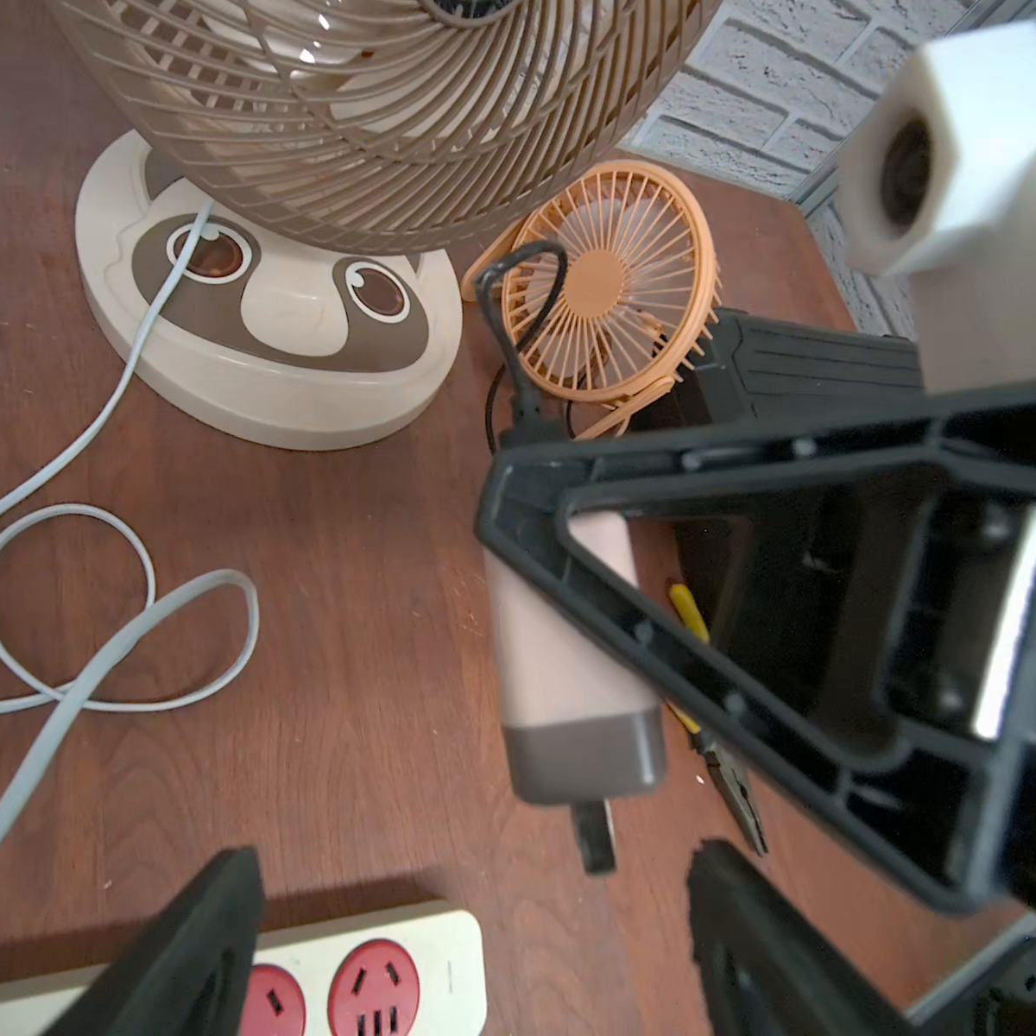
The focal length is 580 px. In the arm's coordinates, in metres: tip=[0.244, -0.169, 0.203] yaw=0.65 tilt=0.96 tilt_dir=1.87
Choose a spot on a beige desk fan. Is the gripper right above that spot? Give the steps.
Beige desk fan: pixel (374, 127)
Spot straight below the gripper: (286, 825)
Error right in the image: about -0.022 m (measured parallel to the ground, though from here the point appears right of the landing spot)
Error up in the image: about 0.208 m
Image right, in the arm's axes = (cos(yaw), sin(yaw)) = (cos(0.65), sin(0.65)) = (0.796, 0.605)
Image up, in the arm's axes = (-sin(yaw), cos(yaw)) = (-0.605, 0.796)
Move = error right * image right + error up * image up = -0.022 * (0.796, 0.605) + 0.208 * (-0.605, 0.796) = (-0.143, 0.152) m
New position = tip + move = (0.244, -0.169) + (-0.143, 0.152) = (0.101, -0.017) m
Distance to move = sqrt((-0.143)^2 + 0.152^2) = 0.209 m
Lined up (within 0.02 m)? 0.209 >= 0.02, so no
